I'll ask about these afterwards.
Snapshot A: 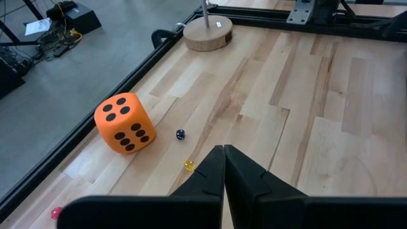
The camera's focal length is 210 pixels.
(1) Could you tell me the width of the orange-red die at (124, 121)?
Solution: 7.9 centimetres
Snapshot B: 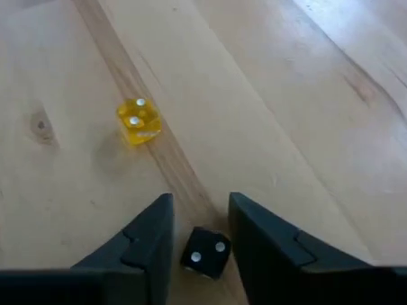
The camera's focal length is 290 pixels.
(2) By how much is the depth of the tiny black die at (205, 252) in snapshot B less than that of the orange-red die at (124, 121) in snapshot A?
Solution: 23.4 centimetres
